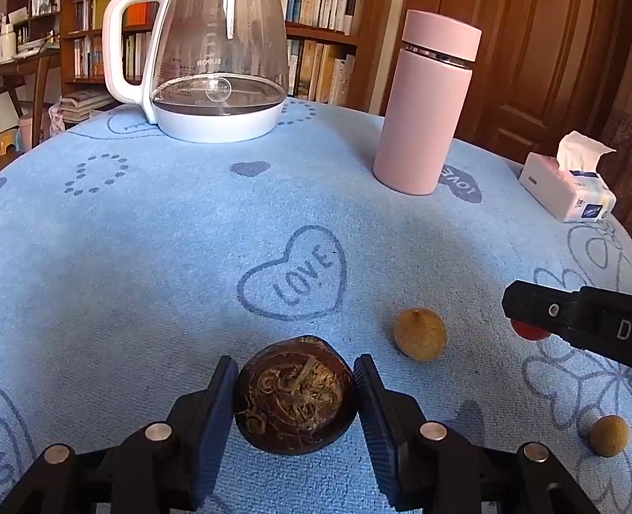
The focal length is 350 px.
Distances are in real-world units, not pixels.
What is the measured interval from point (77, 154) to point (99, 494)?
0.302 metres

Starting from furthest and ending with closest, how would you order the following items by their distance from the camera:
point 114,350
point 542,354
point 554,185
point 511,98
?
point 511,98
point 554,185
point 542,354
point 114,350

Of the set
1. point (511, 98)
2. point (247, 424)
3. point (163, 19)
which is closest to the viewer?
point (247, 424)

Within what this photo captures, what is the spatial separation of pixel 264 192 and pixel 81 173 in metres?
0.154

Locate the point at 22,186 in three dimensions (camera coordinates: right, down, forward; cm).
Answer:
(-23.5, -6.1, 20.8)

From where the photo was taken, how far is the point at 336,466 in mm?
124

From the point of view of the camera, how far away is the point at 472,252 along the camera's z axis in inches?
9.94

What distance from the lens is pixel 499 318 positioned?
0.206 m

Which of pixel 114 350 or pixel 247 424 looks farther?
pixel 114 350

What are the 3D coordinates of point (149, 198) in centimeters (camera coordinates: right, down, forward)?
(-11.7, -4.2, 22.9)

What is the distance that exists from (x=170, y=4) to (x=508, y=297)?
36.0 cm

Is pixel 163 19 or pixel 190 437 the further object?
pixel 163 19

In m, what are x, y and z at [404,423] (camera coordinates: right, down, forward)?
(0.023, 0.041, 0.080)

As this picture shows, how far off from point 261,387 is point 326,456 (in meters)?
0.052

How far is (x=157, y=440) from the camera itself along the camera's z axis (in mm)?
67

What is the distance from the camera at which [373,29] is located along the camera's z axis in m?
0.950

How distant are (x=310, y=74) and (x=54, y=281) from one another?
1111 mm

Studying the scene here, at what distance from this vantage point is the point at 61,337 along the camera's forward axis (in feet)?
0.448

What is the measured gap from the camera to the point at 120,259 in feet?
0.600

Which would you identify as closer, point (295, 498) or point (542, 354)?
point (295, 498)

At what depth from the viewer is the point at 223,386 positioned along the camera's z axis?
0.310ft

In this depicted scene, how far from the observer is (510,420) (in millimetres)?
150

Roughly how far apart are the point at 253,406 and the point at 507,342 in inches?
6.50
